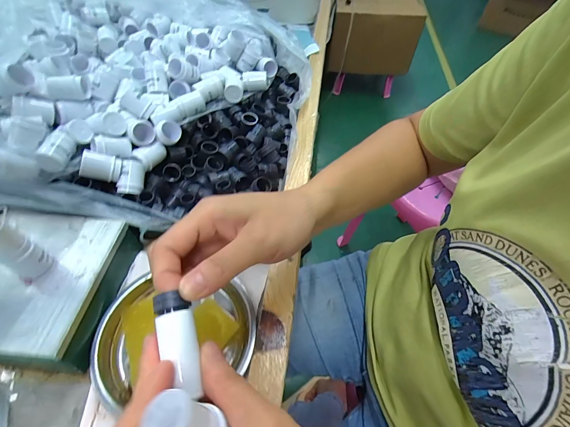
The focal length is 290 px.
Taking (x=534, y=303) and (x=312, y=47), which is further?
(x=312, y=47)

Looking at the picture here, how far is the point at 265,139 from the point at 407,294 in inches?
9.95

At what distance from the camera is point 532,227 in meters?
0.185

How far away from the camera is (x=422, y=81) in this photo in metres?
1.714

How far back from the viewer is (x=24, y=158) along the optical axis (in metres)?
0.280

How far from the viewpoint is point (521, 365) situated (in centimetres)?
17.4

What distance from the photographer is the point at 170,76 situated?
0.379 m

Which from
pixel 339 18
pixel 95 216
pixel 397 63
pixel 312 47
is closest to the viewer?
pixel 95 216

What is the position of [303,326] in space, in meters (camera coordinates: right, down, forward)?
(0.025, 0.149, 0.383)

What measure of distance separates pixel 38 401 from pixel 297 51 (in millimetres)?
509

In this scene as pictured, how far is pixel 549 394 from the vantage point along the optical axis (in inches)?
6.33

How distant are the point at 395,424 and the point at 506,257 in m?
0.210

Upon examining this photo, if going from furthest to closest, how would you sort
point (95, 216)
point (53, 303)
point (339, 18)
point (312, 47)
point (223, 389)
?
point (339, 18) → point (312, 47) → point (95, 216) → point (53, 303) → point (223, 389)

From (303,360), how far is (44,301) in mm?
299

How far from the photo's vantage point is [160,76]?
0.367 m

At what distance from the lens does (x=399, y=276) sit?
0.351 metres

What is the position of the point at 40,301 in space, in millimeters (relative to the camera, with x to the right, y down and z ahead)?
(-194, 70, 230)

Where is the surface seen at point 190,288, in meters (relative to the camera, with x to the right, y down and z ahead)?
(-0.055, 0.044, 0.169)

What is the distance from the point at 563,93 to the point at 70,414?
1.364ft

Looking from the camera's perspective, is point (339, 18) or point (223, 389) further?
point (339, 18)

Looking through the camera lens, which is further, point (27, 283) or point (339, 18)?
point (339, 18)

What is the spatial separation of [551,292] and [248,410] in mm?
190

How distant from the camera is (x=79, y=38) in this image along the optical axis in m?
0.433
